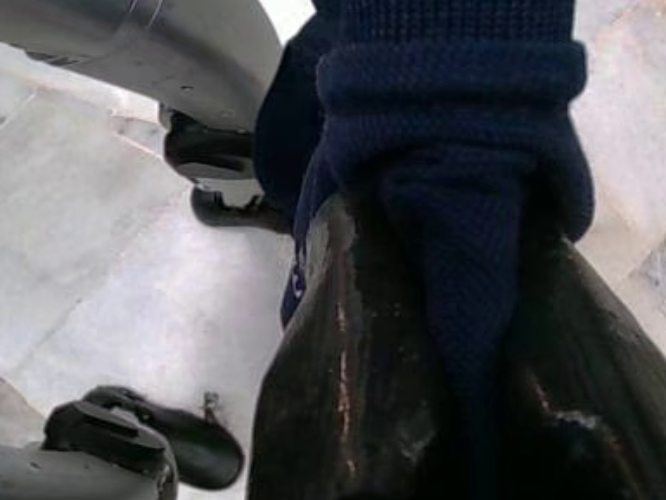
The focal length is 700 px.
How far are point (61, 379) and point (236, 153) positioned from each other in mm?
453

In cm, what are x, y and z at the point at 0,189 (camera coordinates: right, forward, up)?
(-39.3, 83.6, 7.1)

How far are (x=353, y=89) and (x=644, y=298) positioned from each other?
80.6 cm

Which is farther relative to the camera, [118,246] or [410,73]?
[118,246]

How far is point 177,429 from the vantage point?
0.733 meters

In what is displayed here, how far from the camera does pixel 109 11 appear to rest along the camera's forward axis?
29.7 centimetres

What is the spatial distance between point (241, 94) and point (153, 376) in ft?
1.505

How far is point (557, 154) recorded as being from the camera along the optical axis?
0.070 metres

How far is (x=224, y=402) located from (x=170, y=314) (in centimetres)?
11.7

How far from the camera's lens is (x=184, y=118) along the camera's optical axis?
1.448 feet

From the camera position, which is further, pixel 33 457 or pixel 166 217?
pixel 166 217

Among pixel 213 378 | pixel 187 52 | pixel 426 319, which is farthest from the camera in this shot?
pixel 213 378

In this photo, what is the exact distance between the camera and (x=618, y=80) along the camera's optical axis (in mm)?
848

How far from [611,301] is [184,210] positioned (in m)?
0.780

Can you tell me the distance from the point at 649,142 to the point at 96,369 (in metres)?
0.700

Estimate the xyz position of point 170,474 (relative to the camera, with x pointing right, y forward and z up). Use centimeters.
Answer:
(-11.3, 48.5, -15.6)

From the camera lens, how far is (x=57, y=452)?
1.289ft

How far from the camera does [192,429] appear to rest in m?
0.739

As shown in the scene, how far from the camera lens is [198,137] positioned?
44.8 centimetres

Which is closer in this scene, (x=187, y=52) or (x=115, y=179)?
(x=187, y=52)

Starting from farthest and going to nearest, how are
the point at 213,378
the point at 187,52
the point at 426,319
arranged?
the point at 213,378
the point at 187,52
the point at 426,319

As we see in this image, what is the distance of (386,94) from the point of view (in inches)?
2.78

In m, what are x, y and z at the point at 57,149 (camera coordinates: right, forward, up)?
(-0.329, 0.844, 0.120)
